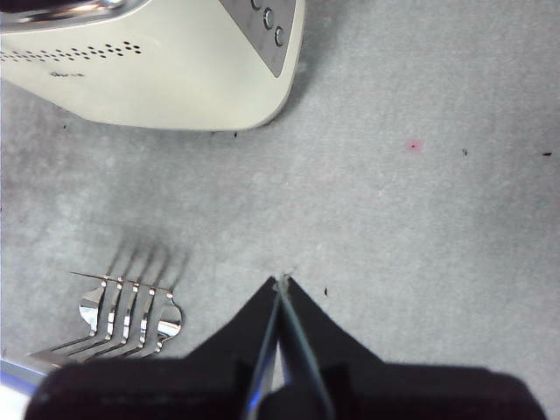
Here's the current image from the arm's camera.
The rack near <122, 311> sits 0.286 metres from the gripper's fingertips.
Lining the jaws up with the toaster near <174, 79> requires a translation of 0.072 metres to the left and 0.058 metres up.
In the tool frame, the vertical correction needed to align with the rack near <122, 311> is 0.148 metres down.
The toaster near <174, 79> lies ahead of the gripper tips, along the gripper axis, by 0.153 metres.
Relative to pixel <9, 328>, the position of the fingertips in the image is higher.
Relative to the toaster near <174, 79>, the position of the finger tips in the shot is lower.
